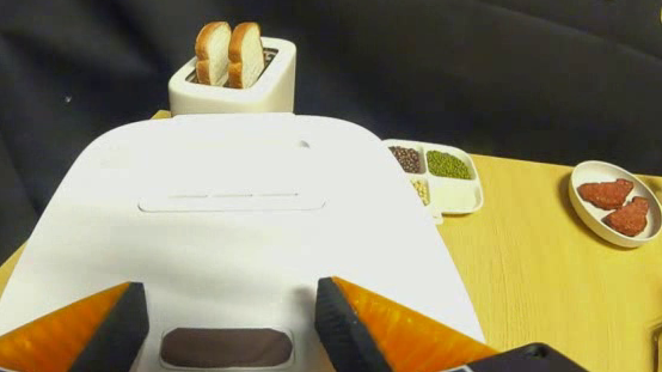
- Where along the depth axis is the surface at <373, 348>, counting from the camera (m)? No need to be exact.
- The surface at <373, 348> sits about 0.11 metres away.
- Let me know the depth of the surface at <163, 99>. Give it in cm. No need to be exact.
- The camera is 63 centimetres from the surface at <163, 99>.
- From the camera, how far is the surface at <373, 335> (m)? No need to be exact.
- Roughly 0.12 metres from the viewpoint.
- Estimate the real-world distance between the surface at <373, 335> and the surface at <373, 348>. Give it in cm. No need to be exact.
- The distance is about 1 centimetre.
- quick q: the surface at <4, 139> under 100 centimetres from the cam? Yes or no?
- yes
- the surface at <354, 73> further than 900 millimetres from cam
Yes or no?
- no
